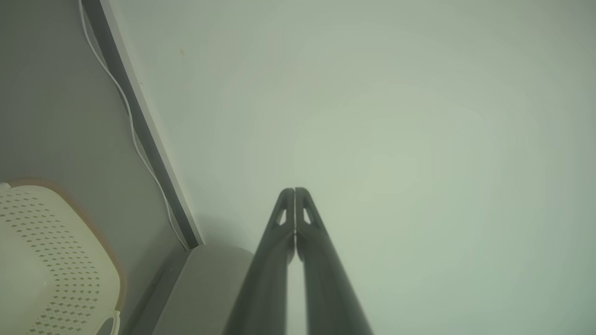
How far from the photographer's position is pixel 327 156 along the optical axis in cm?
68.3

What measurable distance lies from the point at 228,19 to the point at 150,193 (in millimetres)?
565

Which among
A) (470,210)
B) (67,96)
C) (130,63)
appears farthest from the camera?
(470,210)

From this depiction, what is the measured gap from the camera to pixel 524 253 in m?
0.828

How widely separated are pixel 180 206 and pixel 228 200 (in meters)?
0.184

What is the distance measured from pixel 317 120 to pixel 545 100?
1.956 ft

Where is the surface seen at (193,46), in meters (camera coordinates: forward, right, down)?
(0.549, -0.262, -0.331)

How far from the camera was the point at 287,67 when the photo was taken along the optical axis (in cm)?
56.3

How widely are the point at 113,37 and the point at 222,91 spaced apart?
0.294 meters

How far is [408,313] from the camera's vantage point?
1.082 meters

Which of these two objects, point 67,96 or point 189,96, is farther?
point 189,96

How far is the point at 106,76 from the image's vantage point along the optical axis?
564mm

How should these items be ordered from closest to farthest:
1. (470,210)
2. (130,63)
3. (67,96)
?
(67,96)
(130,63)
(470,210)

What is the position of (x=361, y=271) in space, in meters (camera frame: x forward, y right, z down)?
(0.952, 0.264, 0.392)

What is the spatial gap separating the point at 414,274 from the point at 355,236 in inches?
13.26

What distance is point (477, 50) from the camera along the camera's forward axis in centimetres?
50.6

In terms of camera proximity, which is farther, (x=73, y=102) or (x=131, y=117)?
(x=131, y=117)

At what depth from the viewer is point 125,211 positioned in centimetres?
61.4

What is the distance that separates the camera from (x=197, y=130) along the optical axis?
66.9 cm

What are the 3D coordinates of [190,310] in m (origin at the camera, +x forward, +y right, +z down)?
(0.579, -0.284, 0.344)

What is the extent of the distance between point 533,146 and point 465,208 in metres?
0.260

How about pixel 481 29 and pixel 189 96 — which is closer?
pixel 481 29

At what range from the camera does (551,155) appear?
620 mm
